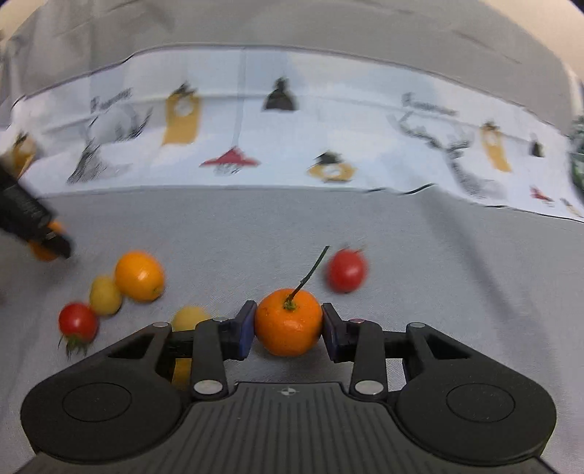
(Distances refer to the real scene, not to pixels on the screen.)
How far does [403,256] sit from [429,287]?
39 millimetres

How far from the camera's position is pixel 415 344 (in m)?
0.077

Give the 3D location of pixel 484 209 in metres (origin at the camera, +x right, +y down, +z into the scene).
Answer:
(0.271, -0.049, 0.308)

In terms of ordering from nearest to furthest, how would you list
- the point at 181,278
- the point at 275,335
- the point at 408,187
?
the point at 275,335 → the point at 181,278 → the point at 408,187

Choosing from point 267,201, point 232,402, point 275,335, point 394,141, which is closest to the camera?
point 232,402

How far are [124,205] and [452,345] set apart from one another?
1.081 ft

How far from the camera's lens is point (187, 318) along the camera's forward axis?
0.152 metres

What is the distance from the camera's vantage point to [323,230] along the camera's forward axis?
255 mm

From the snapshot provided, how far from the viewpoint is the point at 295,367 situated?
149mm

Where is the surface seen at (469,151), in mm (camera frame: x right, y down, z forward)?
(354, -184, 432)

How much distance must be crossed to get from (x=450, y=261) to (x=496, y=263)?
0.191ft

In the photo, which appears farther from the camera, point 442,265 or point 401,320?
point 442,265

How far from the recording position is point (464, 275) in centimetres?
20.8

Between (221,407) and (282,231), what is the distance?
206mm

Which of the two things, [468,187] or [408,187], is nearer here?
[408,187]

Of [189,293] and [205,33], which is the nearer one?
[189,293]

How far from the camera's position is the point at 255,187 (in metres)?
0.314

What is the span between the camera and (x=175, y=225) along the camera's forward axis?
25.1 centimetres

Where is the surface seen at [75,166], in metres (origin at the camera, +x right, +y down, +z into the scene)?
(-0.366, -0.134, 0.346)

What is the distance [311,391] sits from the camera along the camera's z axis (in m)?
0.057

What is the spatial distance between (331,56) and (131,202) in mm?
410

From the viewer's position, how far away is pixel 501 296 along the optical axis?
0.184 m

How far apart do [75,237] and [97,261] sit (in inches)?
2.52
